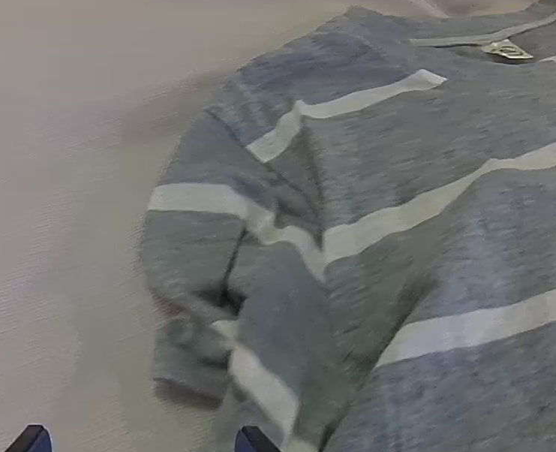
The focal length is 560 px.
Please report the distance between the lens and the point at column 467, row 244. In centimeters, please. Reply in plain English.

The distance from the camera to the point at column 467, row 244 is 23.1 centimeters.

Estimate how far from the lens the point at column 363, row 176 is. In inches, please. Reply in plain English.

The estimated depth of the point at column 363, row 176 from the camera is 10.2 inches.

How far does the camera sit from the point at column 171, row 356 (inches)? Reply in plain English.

From the viewpoint of this photo, the point at column 171, row 356 is 8.3 inches away.

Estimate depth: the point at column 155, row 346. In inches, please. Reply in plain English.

From where the picture was taken, the point at column 155, row 346 is about 8.5 inches away.

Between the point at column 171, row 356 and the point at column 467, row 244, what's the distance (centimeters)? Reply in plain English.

The direct distance between the point at column 171, row 356 and the point at column 467, row 244 works out to 13.2 centimeters.

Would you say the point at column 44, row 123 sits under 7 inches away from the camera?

no

